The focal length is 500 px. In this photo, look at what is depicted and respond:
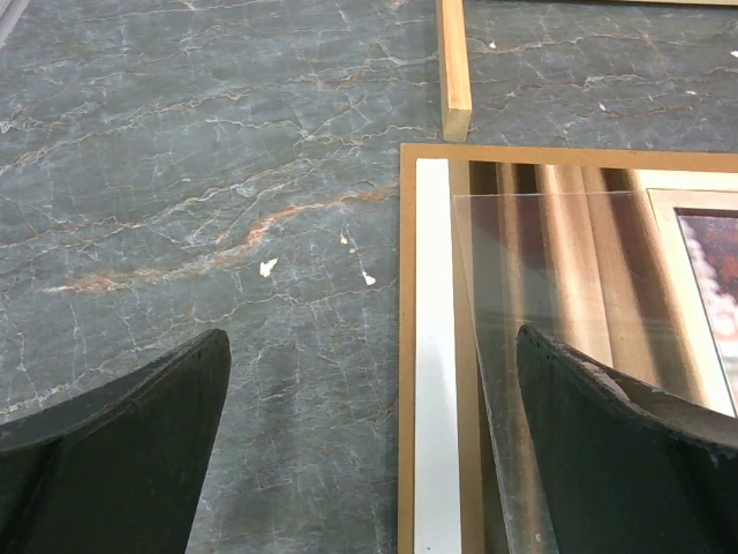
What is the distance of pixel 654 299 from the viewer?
0.22 metres

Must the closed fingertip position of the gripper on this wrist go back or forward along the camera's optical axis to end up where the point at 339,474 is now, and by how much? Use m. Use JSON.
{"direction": "forward", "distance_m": 0.040}

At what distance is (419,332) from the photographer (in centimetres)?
21.4

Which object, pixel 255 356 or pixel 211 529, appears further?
pixel 255 356

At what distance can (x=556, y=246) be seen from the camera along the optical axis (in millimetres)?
236

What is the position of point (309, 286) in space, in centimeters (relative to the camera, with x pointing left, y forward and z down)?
(2.7, 22.9, 0.4)

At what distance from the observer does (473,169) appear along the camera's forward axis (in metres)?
0.26

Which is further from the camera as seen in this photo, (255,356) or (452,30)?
(452,30)

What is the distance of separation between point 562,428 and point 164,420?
8.7 centimetres

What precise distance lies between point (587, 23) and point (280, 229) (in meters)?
0.25

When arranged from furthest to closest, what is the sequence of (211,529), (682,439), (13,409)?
1. (13,409)
2. (211,529)
3. (682,439)

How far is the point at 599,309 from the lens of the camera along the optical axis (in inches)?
8.62

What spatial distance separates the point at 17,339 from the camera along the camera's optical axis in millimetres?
216

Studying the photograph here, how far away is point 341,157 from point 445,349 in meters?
0.12

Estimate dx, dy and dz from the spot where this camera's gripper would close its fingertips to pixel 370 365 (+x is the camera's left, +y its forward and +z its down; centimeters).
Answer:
(0.0, 6.1, 1.8)

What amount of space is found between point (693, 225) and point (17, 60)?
392 mm

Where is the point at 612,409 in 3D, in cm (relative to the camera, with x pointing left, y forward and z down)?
(-4.4, 8.8, 2.4)

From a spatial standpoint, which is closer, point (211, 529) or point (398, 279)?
point (211, 529)

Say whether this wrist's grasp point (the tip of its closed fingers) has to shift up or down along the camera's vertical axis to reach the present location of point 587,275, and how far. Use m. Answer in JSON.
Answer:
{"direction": "up", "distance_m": 0.020}

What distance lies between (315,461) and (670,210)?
0.21 m

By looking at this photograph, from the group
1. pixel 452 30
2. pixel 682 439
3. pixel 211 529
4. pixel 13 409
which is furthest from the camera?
pixel 452 30

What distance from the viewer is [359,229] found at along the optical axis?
244 millimetres

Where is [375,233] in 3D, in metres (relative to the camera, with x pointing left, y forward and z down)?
(-0.003, 0.243, -0.021)

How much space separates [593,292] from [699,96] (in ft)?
0.54

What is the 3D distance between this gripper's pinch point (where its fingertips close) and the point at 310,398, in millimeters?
67

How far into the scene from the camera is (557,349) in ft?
0.40

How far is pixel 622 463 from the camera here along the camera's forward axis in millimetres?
85
